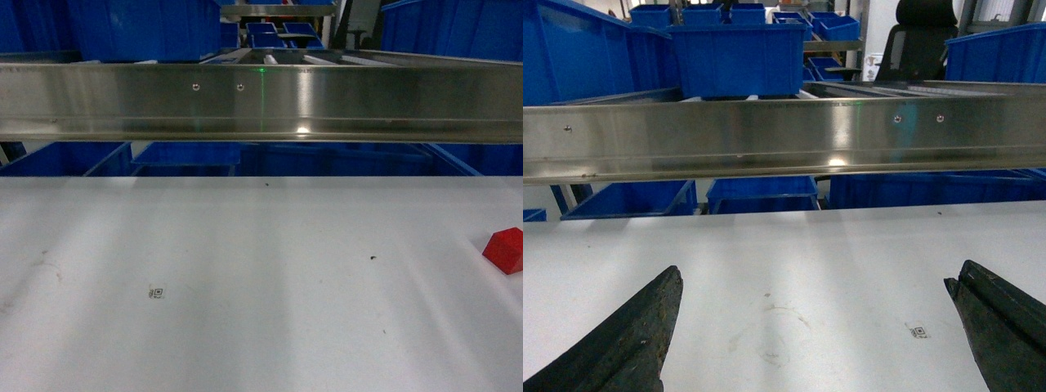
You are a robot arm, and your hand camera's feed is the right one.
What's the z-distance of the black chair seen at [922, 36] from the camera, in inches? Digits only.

63.7

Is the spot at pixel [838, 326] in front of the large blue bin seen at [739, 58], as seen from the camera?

Yes

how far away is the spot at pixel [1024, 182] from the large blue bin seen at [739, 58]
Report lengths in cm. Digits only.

77.6

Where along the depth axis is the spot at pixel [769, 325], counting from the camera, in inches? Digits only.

13.1

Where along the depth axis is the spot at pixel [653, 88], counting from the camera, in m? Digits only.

0.847

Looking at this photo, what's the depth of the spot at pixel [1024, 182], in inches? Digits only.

32.0

